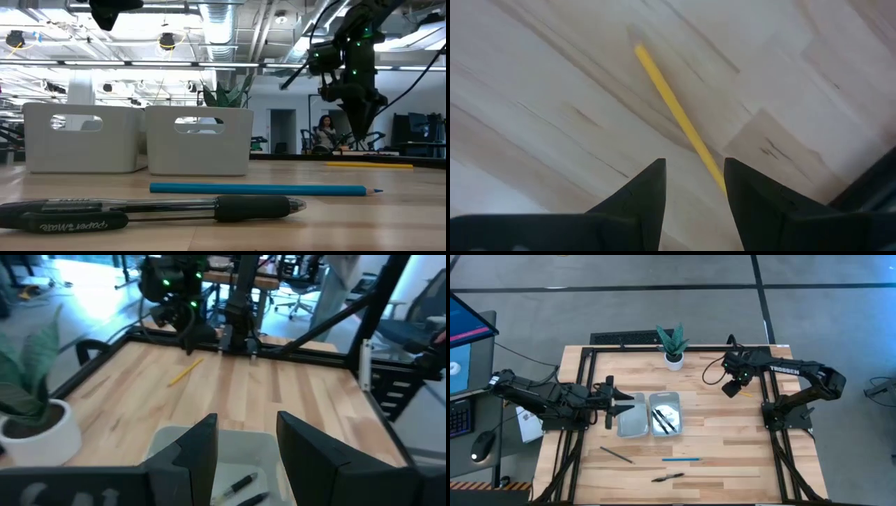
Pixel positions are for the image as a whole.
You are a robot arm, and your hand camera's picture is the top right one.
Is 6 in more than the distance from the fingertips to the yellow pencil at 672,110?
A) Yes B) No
A

